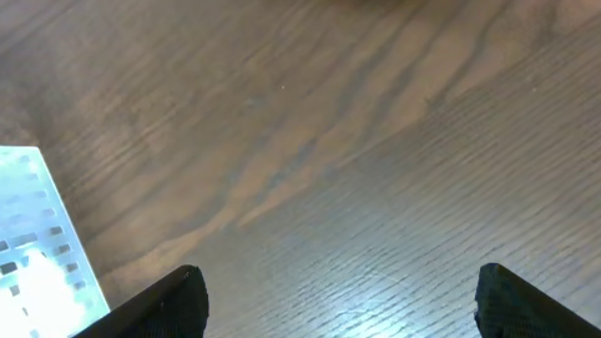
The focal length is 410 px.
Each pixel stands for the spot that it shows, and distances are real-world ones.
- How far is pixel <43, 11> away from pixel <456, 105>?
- 29.0 centimetres
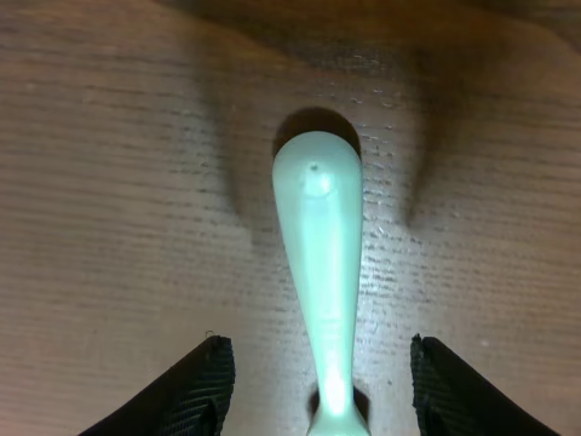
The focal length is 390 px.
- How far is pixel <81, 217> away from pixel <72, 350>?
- 6.1 centimetres
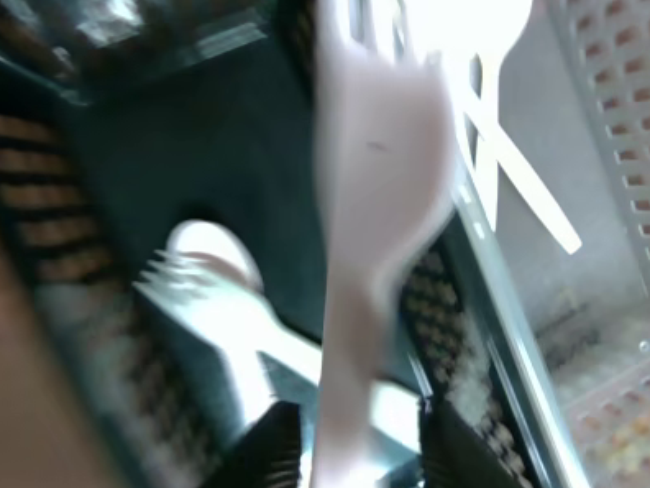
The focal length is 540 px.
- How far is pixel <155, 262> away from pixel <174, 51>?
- 9.0 centimetres
